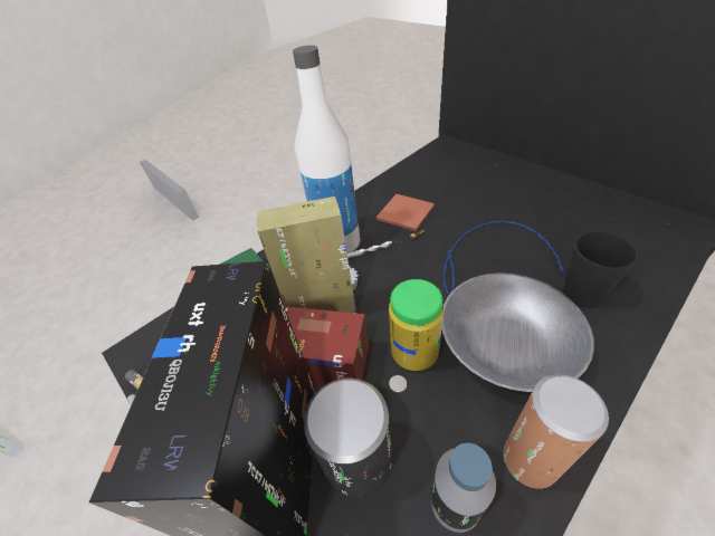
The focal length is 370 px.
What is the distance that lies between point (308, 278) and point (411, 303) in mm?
136

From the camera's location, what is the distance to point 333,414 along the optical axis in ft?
1.04

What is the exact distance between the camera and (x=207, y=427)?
0.652 ft

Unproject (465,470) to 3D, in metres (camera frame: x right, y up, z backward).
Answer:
(0.079, -0.150, -0.272)

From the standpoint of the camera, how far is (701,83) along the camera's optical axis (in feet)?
1.70

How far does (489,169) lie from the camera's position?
760mm

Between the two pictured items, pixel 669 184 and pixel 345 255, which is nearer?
pixel 345 255

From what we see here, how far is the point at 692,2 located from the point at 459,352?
1.805 feet

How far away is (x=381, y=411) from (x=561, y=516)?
0.664 ft

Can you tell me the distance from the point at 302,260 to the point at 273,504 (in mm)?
246

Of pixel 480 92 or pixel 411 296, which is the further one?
pixel 480 92

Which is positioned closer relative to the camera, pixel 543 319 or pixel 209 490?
pixel 209 490

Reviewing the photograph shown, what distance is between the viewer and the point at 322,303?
0.49 metres

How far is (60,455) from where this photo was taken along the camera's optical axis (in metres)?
1.33

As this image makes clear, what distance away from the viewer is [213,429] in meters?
0.20

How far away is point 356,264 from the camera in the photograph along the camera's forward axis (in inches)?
23.70

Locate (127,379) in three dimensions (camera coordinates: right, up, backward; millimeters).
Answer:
(-297, -144, -477)

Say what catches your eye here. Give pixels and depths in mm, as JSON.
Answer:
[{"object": "box", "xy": [308, 255], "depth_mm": 430}, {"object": "can", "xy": [554, 430], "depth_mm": 273}, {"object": "bottle", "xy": [463, 487], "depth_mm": 272}]
